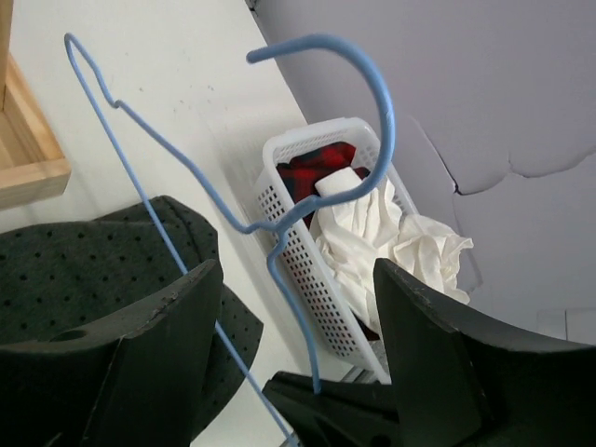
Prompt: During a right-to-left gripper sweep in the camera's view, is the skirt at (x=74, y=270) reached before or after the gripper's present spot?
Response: After

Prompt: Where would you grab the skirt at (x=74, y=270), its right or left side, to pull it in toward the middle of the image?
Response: Right

